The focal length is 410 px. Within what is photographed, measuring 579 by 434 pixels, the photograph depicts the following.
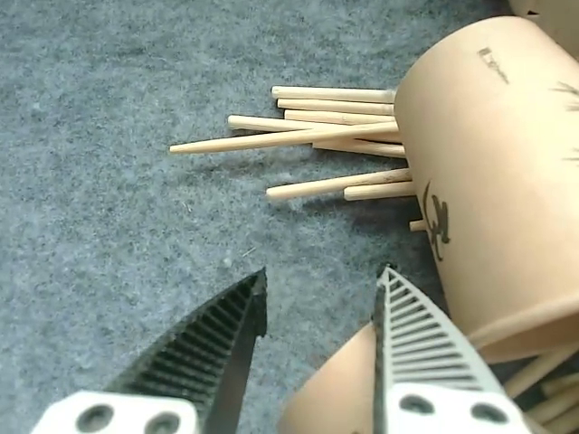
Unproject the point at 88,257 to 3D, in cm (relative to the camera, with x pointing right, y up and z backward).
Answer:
(-8.9, -1.8, -18.2)

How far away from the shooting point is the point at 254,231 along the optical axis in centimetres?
17.5

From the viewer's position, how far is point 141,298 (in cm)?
17.4

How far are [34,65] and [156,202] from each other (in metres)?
0.107

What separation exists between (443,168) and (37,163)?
0.606 ft

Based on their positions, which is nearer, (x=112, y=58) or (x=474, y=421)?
(x=474, y=421)

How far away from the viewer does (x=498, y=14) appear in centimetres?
18.6

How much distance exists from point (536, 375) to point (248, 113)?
0.506ft

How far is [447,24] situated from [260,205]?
119 millimetres

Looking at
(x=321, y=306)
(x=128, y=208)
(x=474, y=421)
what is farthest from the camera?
(x=128, y=208)

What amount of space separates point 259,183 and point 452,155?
3.47 inches

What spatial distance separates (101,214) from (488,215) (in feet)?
0.523

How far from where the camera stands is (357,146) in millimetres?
174

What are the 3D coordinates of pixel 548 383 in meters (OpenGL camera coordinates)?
(0.091, -0.059, -0.144)

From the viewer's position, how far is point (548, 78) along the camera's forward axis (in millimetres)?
107

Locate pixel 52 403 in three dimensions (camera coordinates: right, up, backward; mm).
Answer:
(-97, -77, -168)

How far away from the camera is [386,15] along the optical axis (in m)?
0.193

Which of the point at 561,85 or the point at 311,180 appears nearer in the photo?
the point at 561,85

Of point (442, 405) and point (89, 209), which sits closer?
point (442, 405)

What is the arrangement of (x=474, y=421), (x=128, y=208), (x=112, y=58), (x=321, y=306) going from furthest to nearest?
(x=112, y=58), (x=128, y=208), (x=321, y=306), (x=474, y=421)

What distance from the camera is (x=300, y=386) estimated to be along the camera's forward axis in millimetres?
157

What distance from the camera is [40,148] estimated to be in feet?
0.656

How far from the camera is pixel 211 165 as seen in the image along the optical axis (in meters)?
0.186
